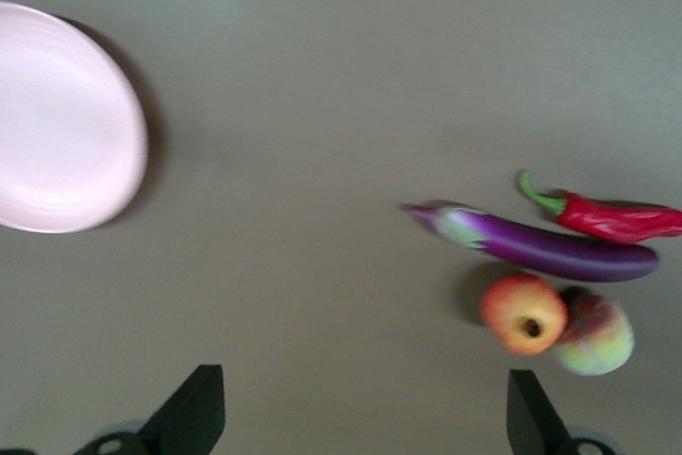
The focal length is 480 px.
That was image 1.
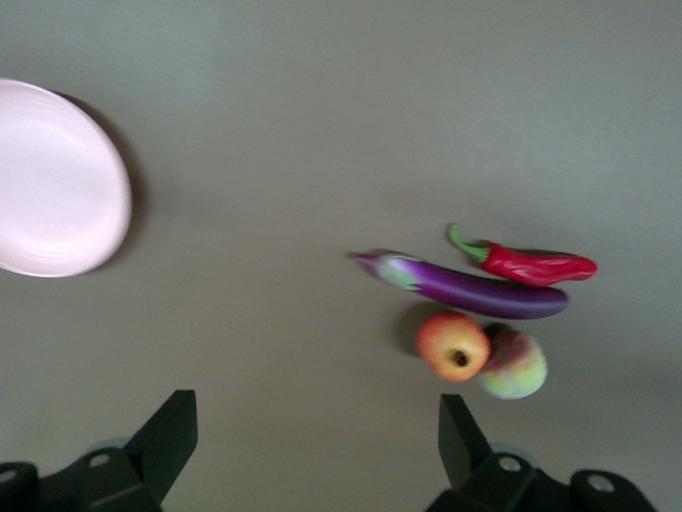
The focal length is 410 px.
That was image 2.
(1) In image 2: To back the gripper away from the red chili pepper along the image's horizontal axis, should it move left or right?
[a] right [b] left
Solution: [b] left
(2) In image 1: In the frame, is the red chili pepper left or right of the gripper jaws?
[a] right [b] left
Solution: [a] right
